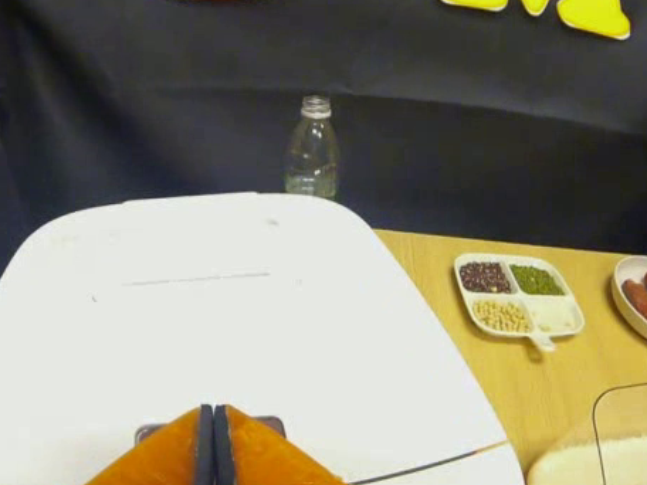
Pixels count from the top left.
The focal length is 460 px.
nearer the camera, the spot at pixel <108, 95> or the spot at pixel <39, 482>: spot at pixel <39, 482>
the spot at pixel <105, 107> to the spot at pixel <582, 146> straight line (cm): 77
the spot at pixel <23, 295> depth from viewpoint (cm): 21
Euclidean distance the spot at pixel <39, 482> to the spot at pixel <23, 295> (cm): 13
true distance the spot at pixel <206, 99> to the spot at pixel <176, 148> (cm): 10
